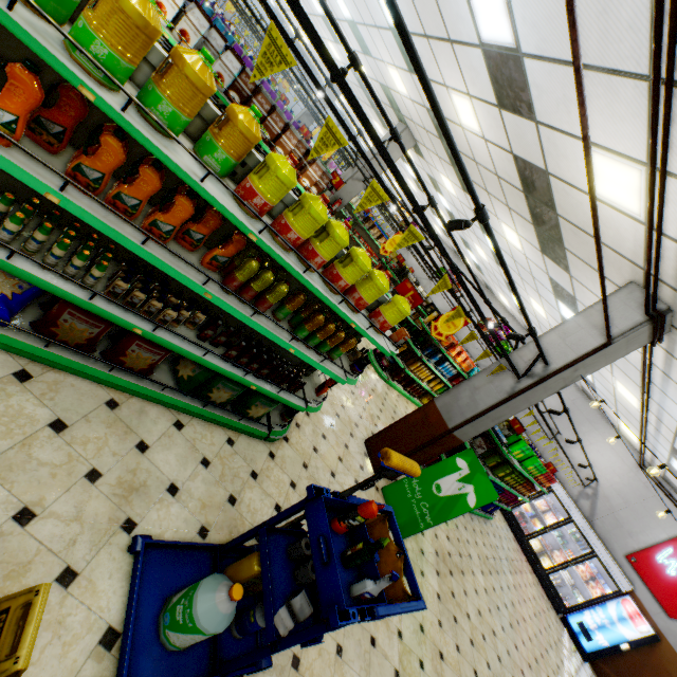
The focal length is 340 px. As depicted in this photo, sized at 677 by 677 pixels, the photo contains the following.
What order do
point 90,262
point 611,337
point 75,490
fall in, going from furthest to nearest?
1. point 611,337
2. point 90,262
3. point 75,490

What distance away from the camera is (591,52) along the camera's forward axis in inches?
123

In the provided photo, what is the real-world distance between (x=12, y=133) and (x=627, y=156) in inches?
200

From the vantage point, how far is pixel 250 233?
7.39ft

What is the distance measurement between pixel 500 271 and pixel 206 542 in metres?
12.7

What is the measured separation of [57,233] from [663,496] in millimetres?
16149

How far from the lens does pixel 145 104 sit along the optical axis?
1832 mm

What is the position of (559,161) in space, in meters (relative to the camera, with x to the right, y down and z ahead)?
(3.06, -2.46, 4.70)

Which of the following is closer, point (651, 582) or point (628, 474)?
point (651, 582)

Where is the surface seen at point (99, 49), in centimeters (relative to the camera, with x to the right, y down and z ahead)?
(-111, -135, 158)

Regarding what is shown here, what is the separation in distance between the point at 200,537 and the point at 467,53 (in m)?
6.98

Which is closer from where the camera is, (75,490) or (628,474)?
(75,490)

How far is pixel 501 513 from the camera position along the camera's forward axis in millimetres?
12453

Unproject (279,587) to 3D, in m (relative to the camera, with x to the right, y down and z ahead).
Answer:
(-0.41, 1.74, 2.36)

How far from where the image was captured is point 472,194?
2.83 m

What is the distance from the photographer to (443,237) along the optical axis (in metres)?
20.6

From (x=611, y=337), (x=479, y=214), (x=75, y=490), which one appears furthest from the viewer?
(x=611, y=337)

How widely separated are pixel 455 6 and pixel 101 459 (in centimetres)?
661

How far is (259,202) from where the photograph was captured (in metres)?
2.31

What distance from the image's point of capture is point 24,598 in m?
1.36

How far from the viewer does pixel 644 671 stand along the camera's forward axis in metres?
9.53

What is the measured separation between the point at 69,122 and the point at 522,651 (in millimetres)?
10215
